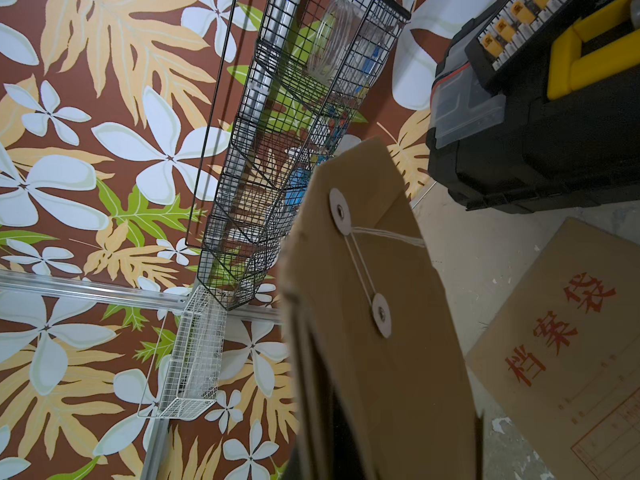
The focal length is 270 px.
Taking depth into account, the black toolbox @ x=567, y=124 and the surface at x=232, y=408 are 863 millimetres apart.
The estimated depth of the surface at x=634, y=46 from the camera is 174 millimetres.
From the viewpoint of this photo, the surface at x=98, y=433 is 599 millimetres away.
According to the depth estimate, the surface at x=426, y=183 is 609 millimetres from the camera.
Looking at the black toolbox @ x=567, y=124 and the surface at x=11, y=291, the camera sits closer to the black toolbox @ x=567, y=124.
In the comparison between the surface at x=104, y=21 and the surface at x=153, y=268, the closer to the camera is the surface at x=104, y=21.
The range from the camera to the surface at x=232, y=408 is 745 millimetres.
